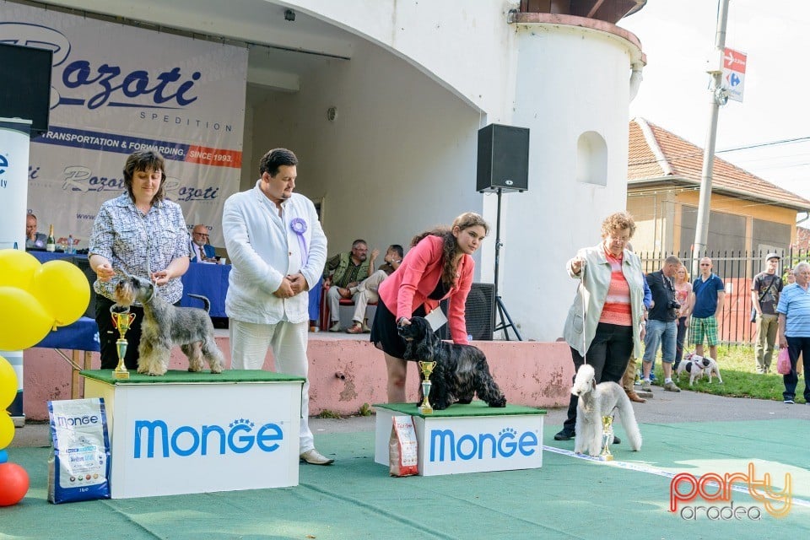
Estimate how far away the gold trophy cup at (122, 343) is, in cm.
408.2
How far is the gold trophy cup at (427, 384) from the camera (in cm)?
473.0
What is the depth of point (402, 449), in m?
4.758
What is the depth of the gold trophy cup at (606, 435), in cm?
564.8
